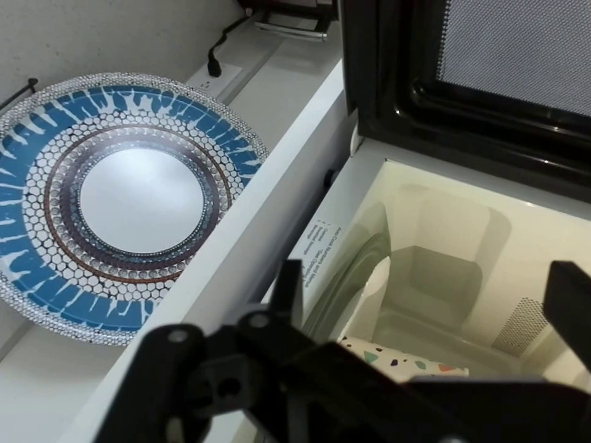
Of the two, the spot at (302, 364) and the pale cup at pixel (399, 362), the one nearest the camera is the spot at (302, 364).
Relative to the camera, the microwave door at pixel (394, 74) sits at a depth of 309 mm.
The distance between the lens and the spot at (333, 412) is 83 mm.
Measured in 3D, the distance from the microwave door at pixel (394, 74) to the pale cup at pixel (399, 362) is 228 mm.
The image puts the spot at (178, 170) at a depth of 740 mm.
The estimated depth of the spot at (243, 357) from the camera is 112 mm.
